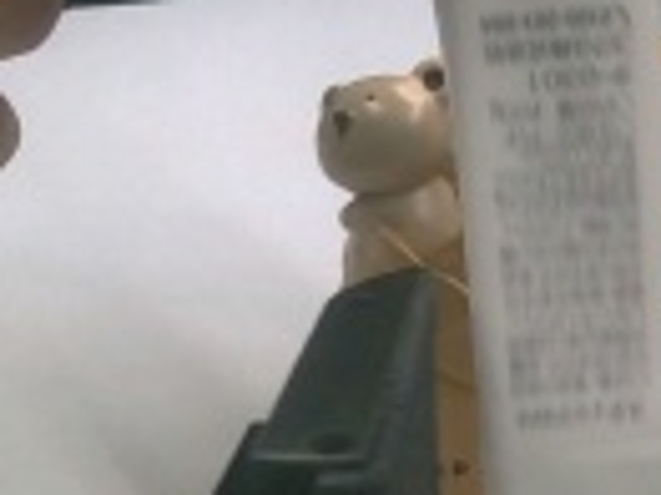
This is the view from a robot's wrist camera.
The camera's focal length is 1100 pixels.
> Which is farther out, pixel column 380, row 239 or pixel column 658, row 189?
pixel column 380, row 239
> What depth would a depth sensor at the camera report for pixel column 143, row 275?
35.0 cm
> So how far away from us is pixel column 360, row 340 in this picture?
9.2 cm
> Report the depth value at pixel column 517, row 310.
10.2 cm
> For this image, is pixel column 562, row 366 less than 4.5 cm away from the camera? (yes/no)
no
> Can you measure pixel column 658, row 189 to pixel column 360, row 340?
3.2 cm
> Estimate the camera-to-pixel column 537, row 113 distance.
9.9 cm
